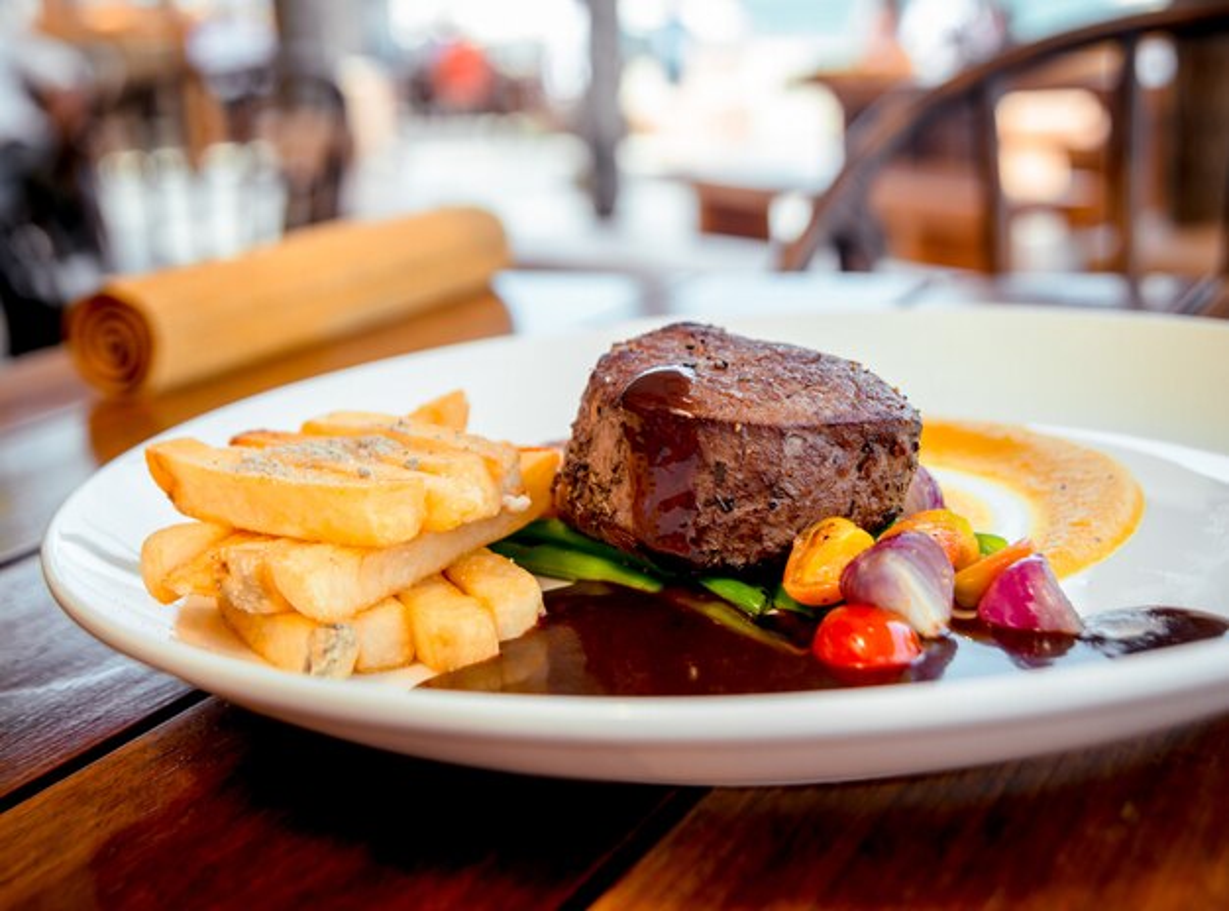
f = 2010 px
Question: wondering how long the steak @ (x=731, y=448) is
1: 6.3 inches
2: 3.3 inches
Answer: 2: 3.3 inches

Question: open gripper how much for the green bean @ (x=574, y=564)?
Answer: 0.3 inches

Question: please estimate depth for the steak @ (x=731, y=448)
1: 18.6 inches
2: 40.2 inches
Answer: 1: 18.6 inches

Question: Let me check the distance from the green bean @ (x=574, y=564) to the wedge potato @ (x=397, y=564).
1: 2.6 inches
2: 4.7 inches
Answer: 1: 2.6 inches

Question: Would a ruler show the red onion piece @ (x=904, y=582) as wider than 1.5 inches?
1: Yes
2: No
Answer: 2: No

